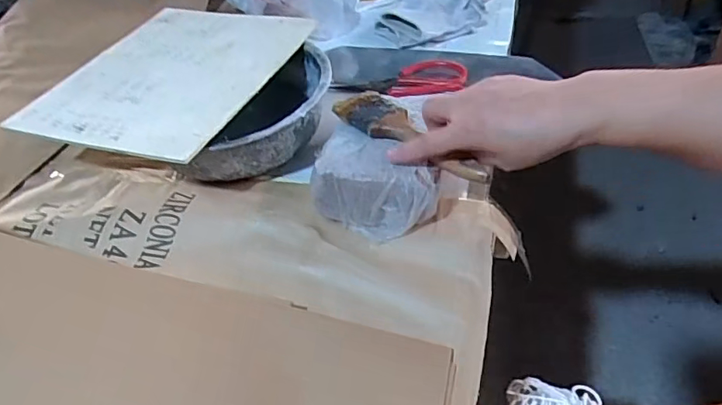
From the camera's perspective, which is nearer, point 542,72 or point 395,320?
point 395,320

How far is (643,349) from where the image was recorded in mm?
1082

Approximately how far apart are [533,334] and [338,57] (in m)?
0.752

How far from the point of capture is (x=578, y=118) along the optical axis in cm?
36.7

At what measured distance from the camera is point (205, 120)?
502 millimetres

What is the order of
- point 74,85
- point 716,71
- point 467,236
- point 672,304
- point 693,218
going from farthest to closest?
point 693,218 → point 672,304 → point 74,85 → point 467,236 → point 716,71

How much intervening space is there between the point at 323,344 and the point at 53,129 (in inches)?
14.01

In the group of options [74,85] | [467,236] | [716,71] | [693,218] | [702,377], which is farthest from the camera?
[693,218]

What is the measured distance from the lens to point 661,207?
1.265 m

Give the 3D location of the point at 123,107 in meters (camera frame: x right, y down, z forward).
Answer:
(-0.248, -0.100, 0.546)

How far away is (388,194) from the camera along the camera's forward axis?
450 mm

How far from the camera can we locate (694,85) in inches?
14.20

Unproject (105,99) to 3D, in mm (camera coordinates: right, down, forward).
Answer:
(-275, -111, 562)

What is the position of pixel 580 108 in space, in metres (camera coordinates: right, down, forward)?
(0.158, -0.067, 0.367)

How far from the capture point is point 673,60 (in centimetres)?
184.8

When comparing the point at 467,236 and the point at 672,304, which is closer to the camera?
the point at 467,236

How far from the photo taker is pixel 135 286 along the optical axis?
0.385 m

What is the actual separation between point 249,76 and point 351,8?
1.166 feet

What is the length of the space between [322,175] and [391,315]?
0.455ft

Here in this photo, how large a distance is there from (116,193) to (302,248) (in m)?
0.229

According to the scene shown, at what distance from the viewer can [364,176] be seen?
44.9cm

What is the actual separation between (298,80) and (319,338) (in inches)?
13.61

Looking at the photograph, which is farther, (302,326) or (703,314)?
(703,314)
